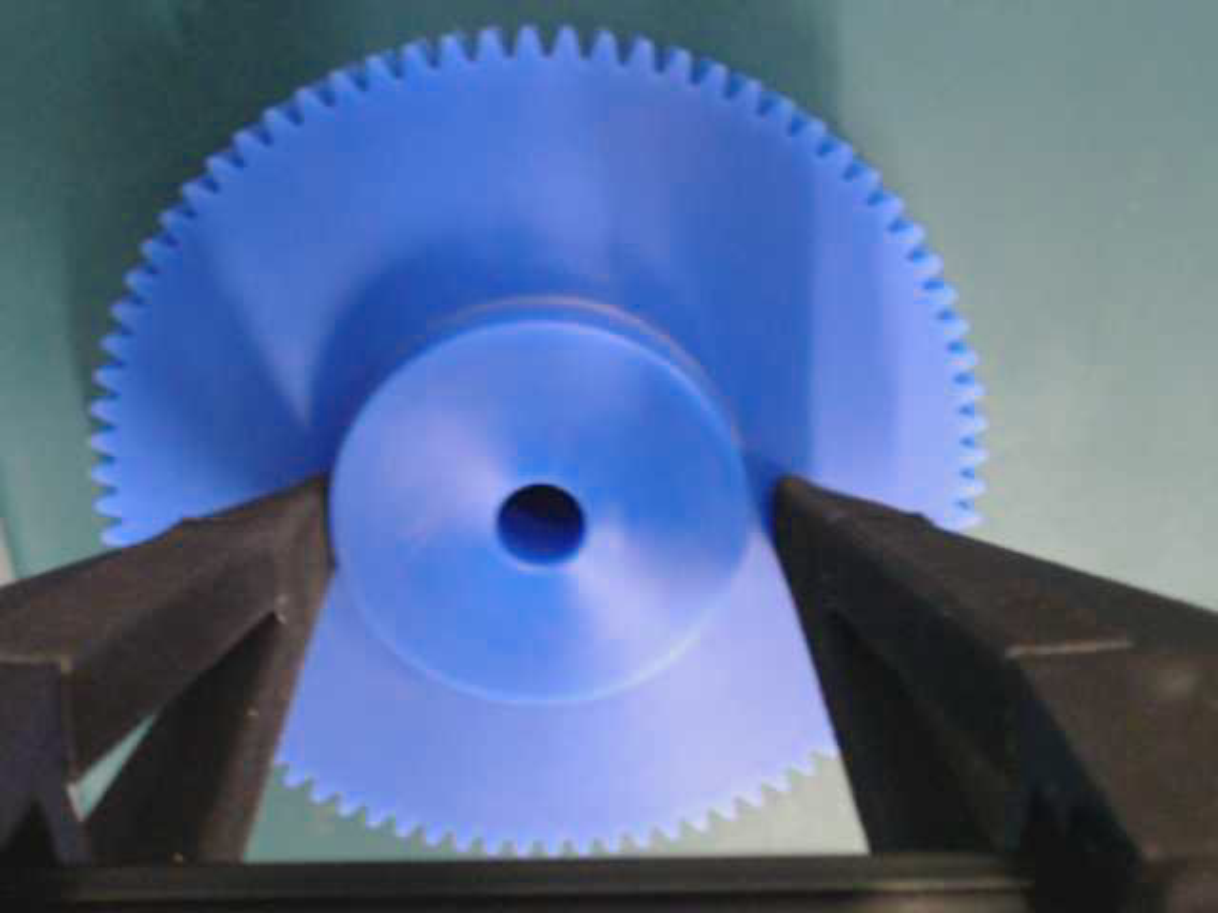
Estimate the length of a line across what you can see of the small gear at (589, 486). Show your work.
Physical span ≈ 12.3 cm
Edges: (295, 95), (802, 768)
Span in pixels = √((802 − 295)² + (768 − 95)²) = 843 px
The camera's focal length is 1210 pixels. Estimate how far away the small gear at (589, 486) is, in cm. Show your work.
Distance = focal length × physical span ÷ span in pixels = 1210 × 12.3 ÷ 843 = 17.7 cm
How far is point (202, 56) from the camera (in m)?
0.164
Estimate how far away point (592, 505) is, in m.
0.163
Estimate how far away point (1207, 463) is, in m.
0.188
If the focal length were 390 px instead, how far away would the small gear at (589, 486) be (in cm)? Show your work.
Distance = focal length × physical span ÷ span in pixels = 390 × 12.3 ÷ 843 = 5.7 cm
